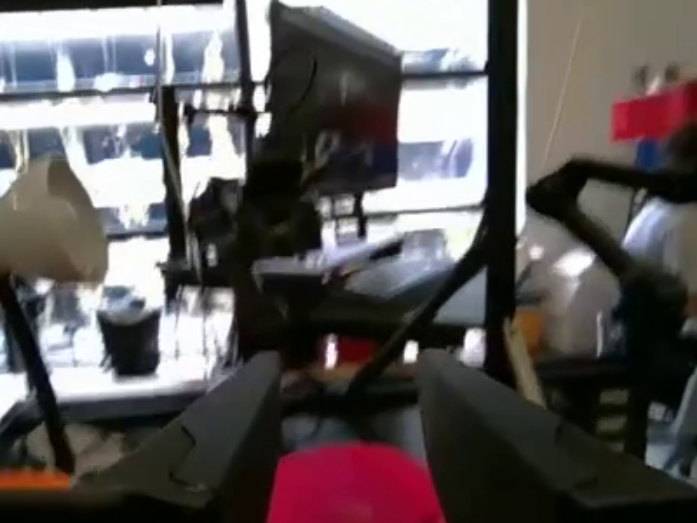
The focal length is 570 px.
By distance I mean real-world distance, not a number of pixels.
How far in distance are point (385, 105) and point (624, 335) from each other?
2.601 feet

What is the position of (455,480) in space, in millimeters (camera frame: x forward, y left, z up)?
(61, -11, -23)

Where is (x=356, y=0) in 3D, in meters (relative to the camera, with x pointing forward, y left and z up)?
(3.139, -0.034, 1.421)

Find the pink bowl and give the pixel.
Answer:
(354, 508)

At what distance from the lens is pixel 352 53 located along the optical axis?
1254 mm

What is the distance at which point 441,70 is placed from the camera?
3269mm

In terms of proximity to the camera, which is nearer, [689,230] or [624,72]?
[689,230]

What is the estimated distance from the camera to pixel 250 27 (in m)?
3.098

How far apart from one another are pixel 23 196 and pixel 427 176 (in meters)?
3.054

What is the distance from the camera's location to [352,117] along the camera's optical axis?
4.184ft

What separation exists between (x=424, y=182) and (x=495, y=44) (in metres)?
2.651

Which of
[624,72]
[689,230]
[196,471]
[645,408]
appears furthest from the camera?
[624,72]

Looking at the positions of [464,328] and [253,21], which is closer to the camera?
[464,328]

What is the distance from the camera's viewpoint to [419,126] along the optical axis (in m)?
3.356

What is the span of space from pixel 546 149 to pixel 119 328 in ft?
8.719

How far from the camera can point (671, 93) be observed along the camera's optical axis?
2.500m

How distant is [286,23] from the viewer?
1.022 metres

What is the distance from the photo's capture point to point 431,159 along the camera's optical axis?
3.394 m
